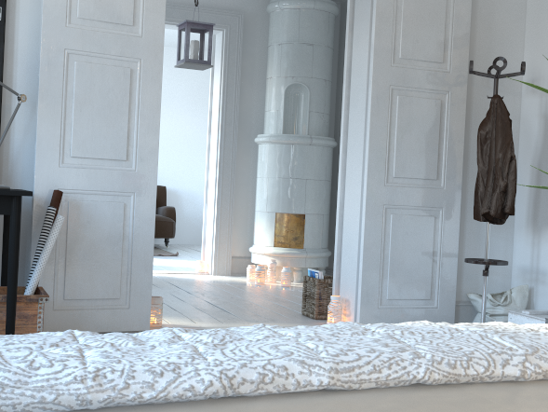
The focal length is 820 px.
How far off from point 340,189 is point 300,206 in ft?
7.31

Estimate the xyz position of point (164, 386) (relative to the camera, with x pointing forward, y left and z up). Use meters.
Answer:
(0.94, 0.13, -0.21)

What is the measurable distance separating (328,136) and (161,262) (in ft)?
7.89

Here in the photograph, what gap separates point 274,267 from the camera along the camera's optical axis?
7394 millimetres

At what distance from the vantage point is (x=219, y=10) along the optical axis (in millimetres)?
7746

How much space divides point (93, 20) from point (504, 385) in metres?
3.61

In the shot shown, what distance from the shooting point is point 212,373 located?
0.97m

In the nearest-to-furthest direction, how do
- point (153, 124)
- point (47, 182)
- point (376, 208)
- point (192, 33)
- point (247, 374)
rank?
point (247, 374) < point (47, 182) < point (153, 124) < point (376, 208) < point (192, 33)

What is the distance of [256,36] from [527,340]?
23.0 ft

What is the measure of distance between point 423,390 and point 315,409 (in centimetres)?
18

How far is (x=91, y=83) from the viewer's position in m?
4.28

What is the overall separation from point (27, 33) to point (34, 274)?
1292 mm

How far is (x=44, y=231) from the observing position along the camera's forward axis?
4.03m

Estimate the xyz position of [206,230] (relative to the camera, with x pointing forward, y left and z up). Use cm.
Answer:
(809, 67, -24)

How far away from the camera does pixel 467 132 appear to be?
5.28 meters

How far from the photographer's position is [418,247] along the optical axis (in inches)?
200

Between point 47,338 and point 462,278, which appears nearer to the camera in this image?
point 47,338

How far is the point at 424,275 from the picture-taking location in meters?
5.10

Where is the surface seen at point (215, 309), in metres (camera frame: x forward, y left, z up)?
(5.57, 0.40, -0.70)

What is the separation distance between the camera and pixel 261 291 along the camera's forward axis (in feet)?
22.1

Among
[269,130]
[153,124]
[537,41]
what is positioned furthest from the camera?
[269,130]

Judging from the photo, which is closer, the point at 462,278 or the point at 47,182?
the point at 47,182

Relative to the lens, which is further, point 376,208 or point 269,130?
point 269,130
